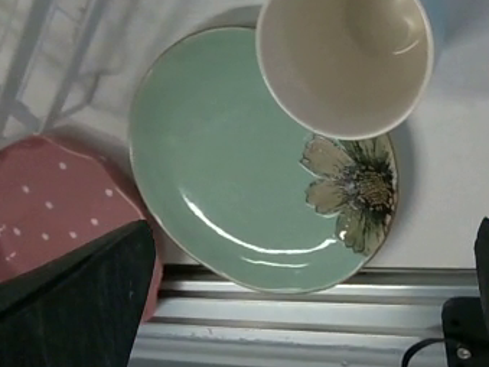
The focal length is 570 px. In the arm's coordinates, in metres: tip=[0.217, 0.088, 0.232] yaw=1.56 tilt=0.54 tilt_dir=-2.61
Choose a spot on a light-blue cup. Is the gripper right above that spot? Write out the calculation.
Light-blue cup: at (351, 28)
Spot straight below the gripper: (404, 98)
Error right in the image ≈ -0.049 m
Error up in the image ≈ 0.014 m
Image right, in the arm's axes = (cos(yaw), sin(yaw)) = (cos(1.56), sin(1.56)) = (0.011, 1.000)
Image up, in the arm's axes = (-sin(yaw), cos(yaw)) = (-1.000, 0.011)
Move = error right * image right + error up * image up = -0.049 * (0.011, 1.000) + 0.014 * (-1.000, 0.011) = (-0.015, -0.049) m
Target = tip + move = (0.217, 0.088) + (-0.015, -0.049) = (0.202, 0.039) m
Length of the move = sqrt((-0.015)^2 + (-0.049)^2) = 0.051 m
Lined up (within 0.02 m)? 0.051 >= 0.02, so no
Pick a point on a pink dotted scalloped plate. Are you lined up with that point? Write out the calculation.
Pink dotted scalloped plate: at (49, 194)
Spot straight below the gripper: (404, 98)
Error right in the image ≈ -0.312 m
Error up in the image ≈ -0.134 m
Image right, in the arm's axes = (cos(yaw), sin(yaw)) = (cos(1.56), sin(1.56)) = (0.011, 1.000)
Image up, in the arm's axes = (-sin(yaw), cos(yaw)) = (-1.000, 0.011)
Move = error right * image right + error up * image up = -0.312 * (0.011, 1.000) + (-0.134) * (-1.000, 0.011) = (0.131, -0.313) m
Target = tip + move = (0.217, 0.088) + (0.131, -0.313) = (0.348, -0.225) m
Length of the move = sqrt(0.131^2 + (-0.313)^2) = 0.339 m
Lined up (within 0.02 m)? 0.339 >= 0.02, so no
